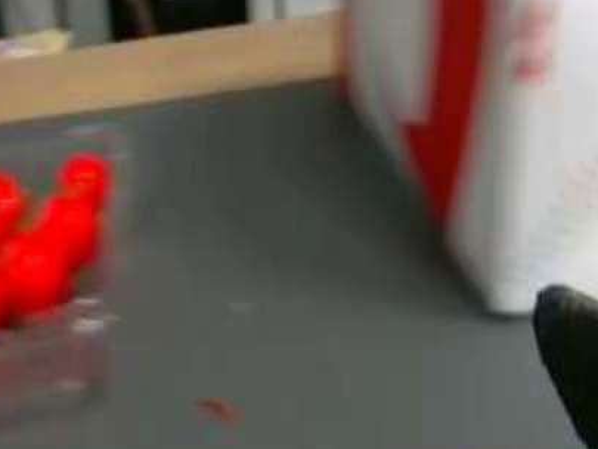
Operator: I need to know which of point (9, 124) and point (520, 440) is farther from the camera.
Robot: Point (9, 124).
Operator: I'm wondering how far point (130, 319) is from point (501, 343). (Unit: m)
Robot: About 0.146 m.
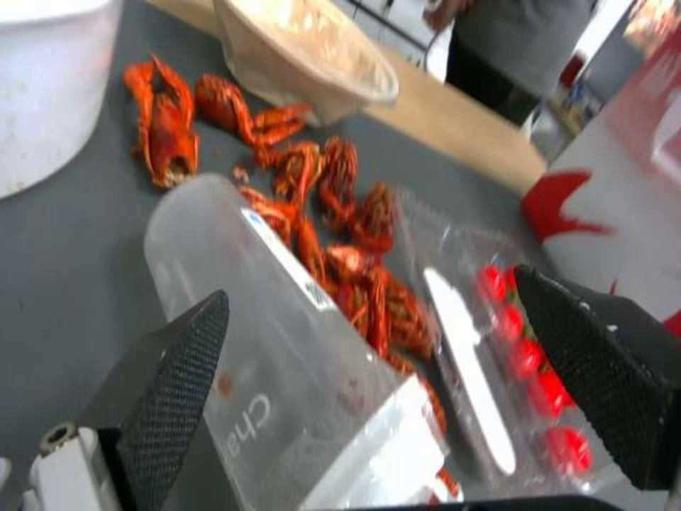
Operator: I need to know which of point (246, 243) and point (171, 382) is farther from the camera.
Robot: Point (246, 243).
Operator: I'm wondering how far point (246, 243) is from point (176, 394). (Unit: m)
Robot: About 0.085 m.
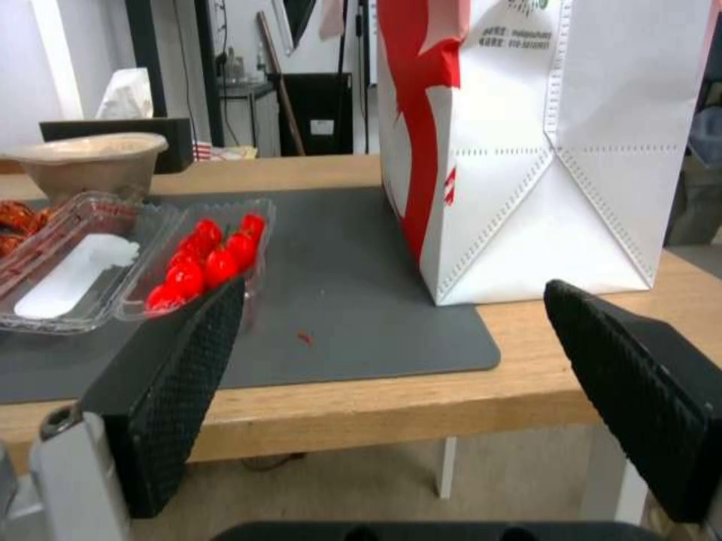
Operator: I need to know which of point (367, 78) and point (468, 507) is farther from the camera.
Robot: Point (367, 78).
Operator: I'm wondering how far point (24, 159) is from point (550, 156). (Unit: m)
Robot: About 0.598 m.
